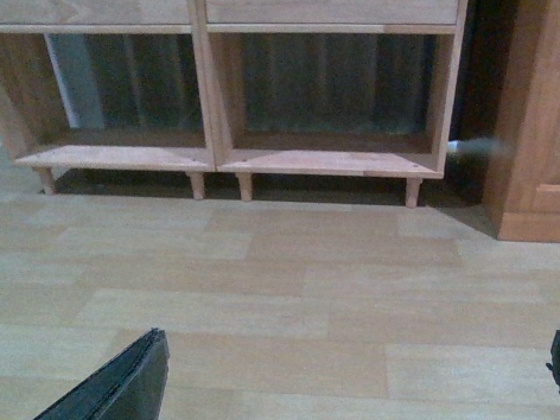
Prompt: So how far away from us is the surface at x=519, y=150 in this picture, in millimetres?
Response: About 1044 mm.

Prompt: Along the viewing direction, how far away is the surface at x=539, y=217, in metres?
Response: 1.102 m or so.

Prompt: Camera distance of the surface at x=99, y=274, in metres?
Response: That's 1.032 m.

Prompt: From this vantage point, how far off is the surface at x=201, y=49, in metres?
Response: The surface at x=201, y=49 sits about 1.185 m away.

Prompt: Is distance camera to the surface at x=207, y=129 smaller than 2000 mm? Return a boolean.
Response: true

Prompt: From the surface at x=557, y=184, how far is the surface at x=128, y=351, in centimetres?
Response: ~119.5 cm

